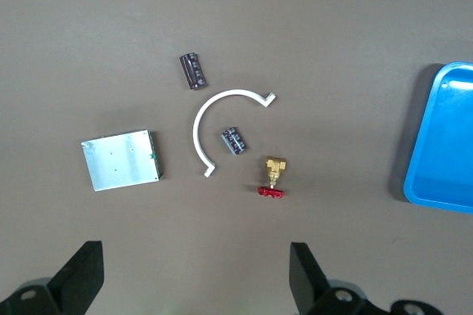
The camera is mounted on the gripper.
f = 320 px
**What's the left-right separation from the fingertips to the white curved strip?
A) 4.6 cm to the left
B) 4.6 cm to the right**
B

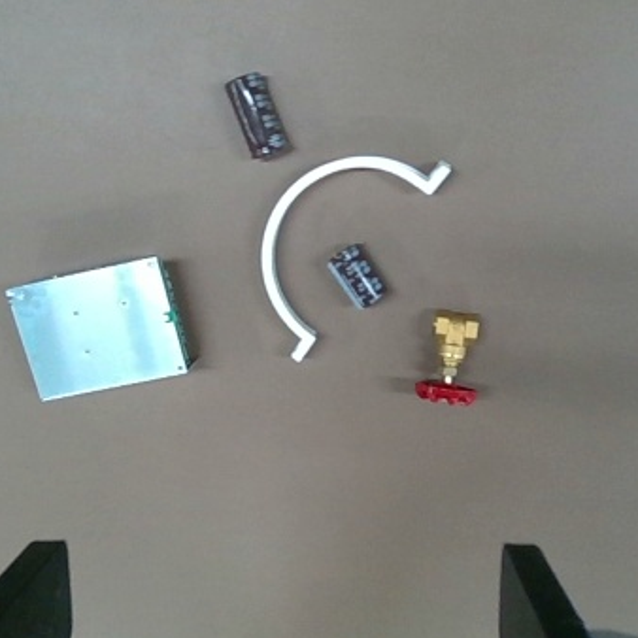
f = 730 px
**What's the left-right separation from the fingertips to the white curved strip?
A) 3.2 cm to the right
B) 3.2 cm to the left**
A

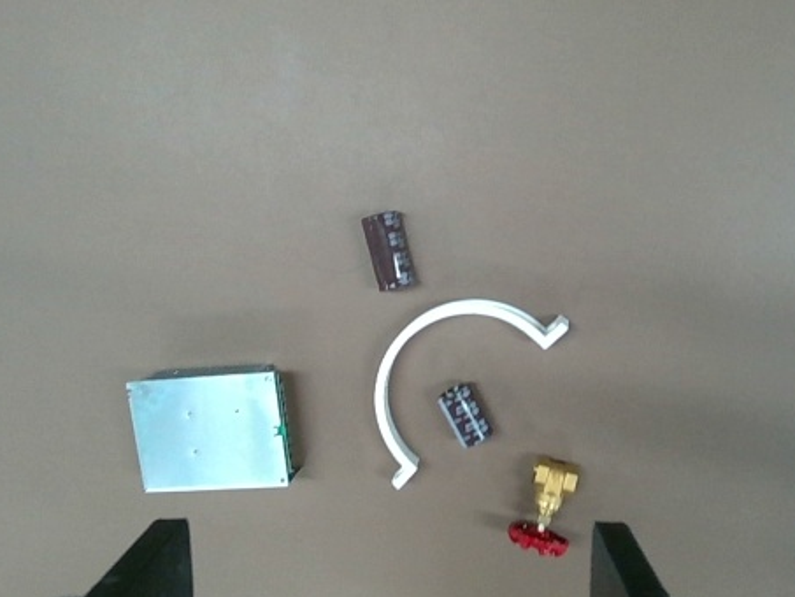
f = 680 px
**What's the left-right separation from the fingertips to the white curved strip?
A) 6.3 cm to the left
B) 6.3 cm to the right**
B

